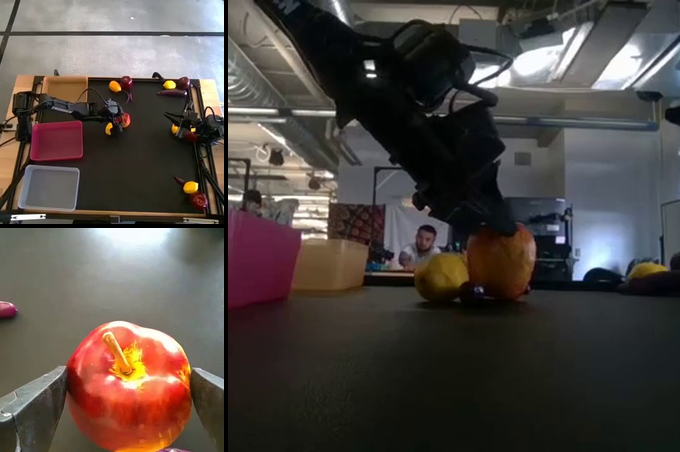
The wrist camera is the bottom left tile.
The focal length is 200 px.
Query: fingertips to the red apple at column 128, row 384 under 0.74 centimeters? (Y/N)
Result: N
